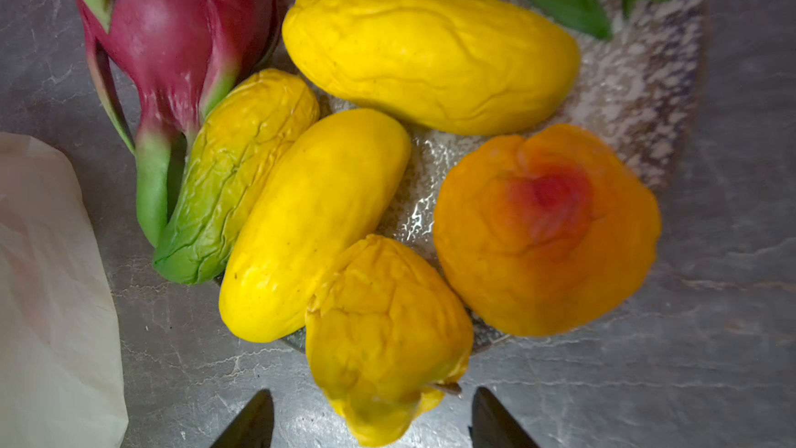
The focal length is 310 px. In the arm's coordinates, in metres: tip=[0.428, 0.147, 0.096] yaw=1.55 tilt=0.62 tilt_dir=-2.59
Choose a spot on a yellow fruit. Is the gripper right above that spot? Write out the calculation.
Yellow fruit: at (389, 330)
Spot straight below the gripper: (369, 411)
Error right in the image ~ 0.005 m
Error up in the image ~ 0.024 m
Image right, in the arm's axes = (cos(yaw), sin(yaw)) = (cos(1.55), sin(1.55)) = (0.021, 1.000)
Image up, in the arm's axes = (-sin(yaw), cos(yaw)) = (-1.000, 0.021)
Move = error right * image right + error up * image up = 0.005 * (0.021, 1.000) + 0.024 * (-1.000, 0.021) = (-0.024, 0.006) m
New position = tip + move = (0.428, 0.147) + (-0.024, 0.006) = (0.404, 0.153) m
Distance to move = sqrt((-0.024)**2 + 0.006**2) = 0.025 m
Lined up (within 0.02 m)? 0.025 >= 0.02, so no
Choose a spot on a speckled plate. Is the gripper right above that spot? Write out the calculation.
Speckled plate: at (630, 101)
Spot straight below the gripper: (369, 411)
Error right in the image ~ 0.089 m
Error up in the image ~ 0.104 m
Image right, in the arm's axes = (cos(yaw), sin(yaw)) = (cos(1.55), sin(1.55)) = (0.021, 1.000)
Image up, in the arm's axes = (-sin(yaw), cos(yaw)) = (-1.000, 0.021)
Move = error right * image right + error up * image up = 0.089 * (0.021, 1.000) + 0.104 * (-1.000, 0.021) = (-0.102, 0.091) m
New position = tip + move = (0.428, 0.147) + (-0.102, 0.091) = (0.326, 0.238) m
Distance to move = sqrt((-0.102)**2 + 0.091**2) = 0.137 m
Lined up (within 0.02 m)? 0.137 >= 0.02, so no
